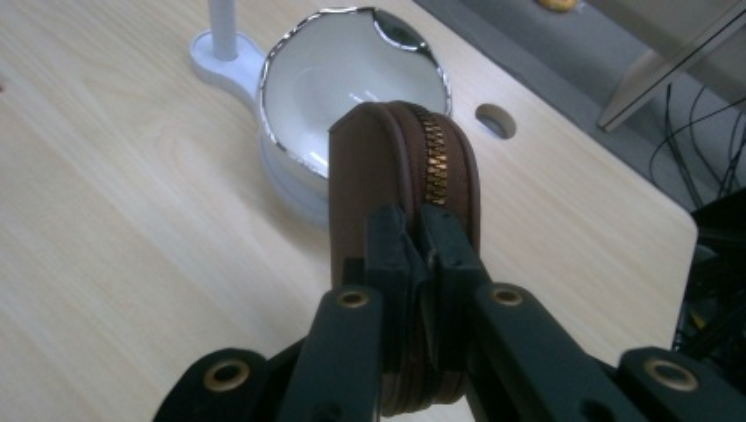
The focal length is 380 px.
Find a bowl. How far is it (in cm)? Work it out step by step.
Position in the image: (352, 57)
Opposite edges: (264, 168), (415, 30)
Apparent span = √((415 - 264)² + (168 - 30)²) = 205 px
Actual span ≈ 14.8 cm
Distance = focal length × actual span / apparent span = 380 × 14.8 / 205 = 27.4 cm
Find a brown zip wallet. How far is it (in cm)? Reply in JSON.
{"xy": [402, 162], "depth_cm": 12.0}
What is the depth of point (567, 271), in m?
0.346
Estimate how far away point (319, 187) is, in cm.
25.5
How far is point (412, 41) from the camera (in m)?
0.244
